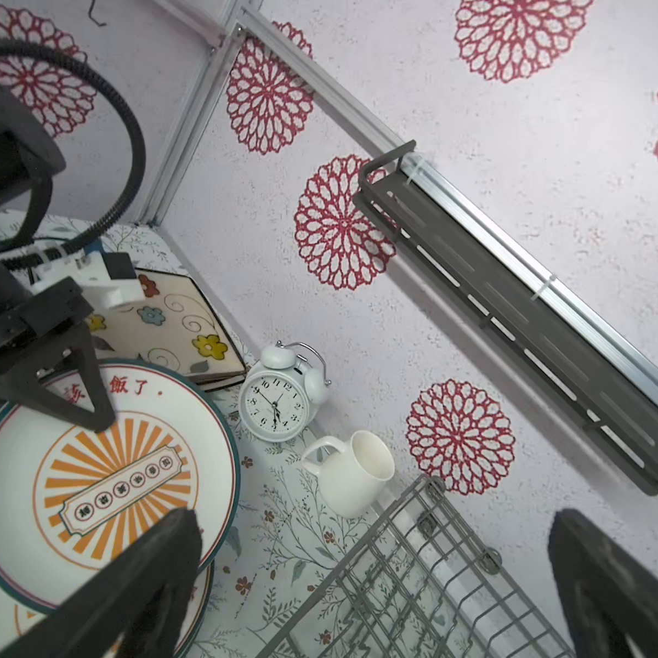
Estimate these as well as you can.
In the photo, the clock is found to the left of the gripper.
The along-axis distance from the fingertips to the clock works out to 14.1 inches.
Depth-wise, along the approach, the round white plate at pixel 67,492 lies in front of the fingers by 4.6 inches.
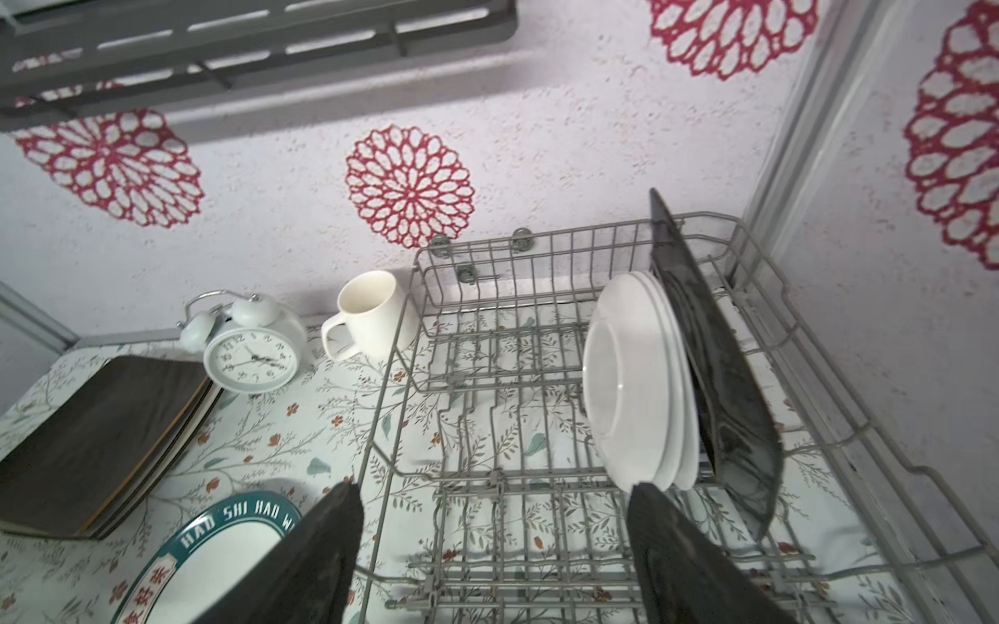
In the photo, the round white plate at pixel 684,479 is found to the right of the gripper.
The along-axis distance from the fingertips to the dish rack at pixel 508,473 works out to 7.9 inches.
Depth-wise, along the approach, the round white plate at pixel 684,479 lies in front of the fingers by 4.6 inches.
